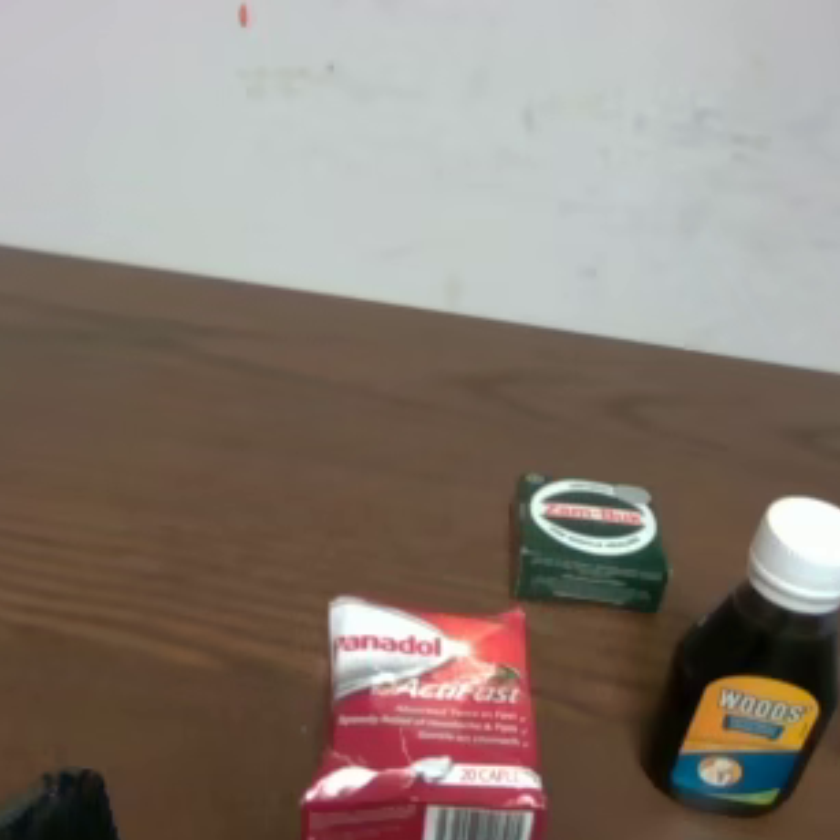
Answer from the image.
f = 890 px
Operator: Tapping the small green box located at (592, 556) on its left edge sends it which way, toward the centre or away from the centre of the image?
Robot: away from the centre
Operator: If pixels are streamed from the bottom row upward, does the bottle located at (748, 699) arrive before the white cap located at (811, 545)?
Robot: yes
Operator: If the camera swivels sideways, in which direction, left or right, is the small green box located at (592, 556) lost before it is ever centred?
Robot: left
